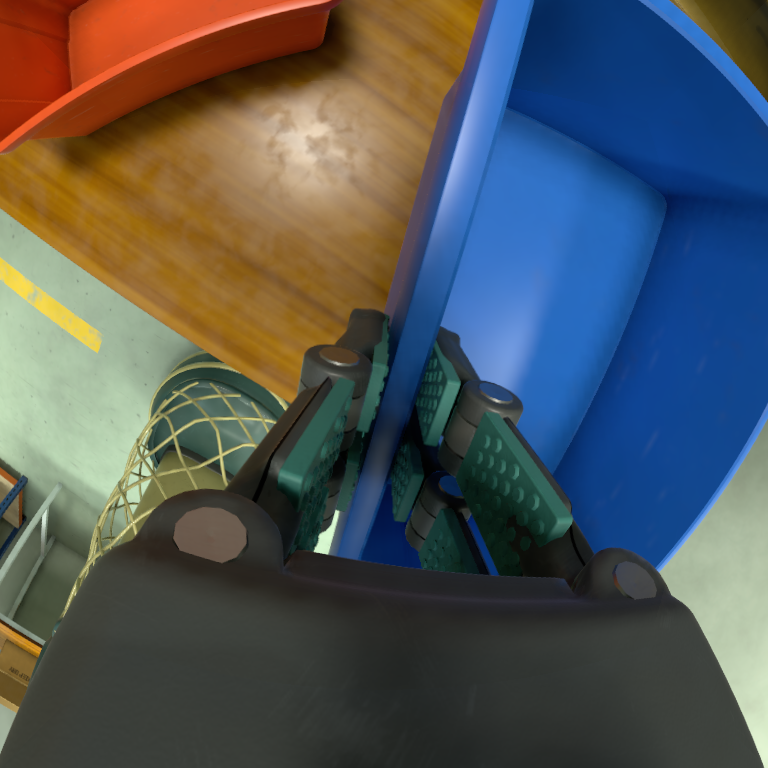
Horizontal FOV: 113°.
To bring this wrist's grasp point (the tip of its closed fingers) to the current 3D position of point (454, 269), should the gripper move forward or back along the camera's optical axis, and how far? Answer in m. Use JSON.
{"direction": "back", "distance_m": 0.031}

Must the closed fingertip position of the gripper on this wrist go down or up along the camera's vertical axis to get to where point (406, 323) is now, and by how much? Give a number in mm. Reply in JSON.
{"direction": "up", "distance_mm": 23}

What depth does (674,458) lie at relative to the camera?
21.4cm

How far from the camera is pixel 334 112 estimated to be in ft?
1.075

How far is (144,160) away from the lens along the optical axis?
0.320 meters

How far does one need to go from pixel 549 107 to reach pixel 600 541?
312mm

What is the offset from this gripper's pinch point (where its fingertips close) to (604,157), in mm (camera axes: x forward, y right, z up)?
(79, 152, 164)

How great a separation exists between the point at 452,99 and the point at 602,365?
9.28 inches

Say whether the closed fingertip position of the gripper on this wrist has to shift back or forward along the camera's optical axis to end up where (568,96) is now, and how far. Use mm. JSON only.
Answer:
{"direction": "forward", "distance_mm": 20}

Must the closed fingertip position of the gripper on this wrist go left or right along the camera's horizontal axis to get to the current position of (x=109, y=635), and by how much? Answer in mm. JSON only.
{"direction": "left", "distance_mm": 24}

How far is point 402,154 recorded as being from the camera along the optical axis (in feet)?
1.166

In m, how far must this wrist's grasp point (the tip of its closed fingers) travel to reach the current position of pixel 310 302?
0.316

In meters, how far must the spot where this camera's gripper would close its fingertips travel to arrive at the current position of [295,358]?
0.337

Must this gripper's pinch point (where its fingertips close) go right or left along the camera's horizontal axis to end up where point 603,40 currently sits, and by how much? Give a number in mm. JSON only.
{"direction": "right", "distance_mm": 83}

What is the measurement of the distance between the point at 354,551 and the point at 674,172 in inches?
11.29

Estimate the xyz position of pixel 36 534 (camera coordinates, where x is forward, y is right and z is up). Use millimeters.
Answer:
(1599, -2154, -933)

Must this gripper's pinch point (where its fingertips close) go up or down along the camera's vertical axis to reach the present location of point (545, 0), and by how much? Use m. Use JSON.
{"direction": "up", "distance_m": 0.142}

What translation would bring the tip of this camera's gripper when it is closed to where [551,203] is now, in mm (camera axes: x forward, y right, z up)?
(95, 110, 127)

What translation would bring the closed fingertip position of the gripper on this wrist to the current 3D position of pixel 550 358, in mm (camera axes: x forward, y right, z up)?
(150, 126, 26)

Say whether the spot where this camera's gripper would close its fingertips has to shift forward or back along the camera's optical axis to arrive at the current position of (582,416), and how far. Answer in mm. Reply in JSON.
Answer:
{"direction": "forward", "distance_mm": 181}
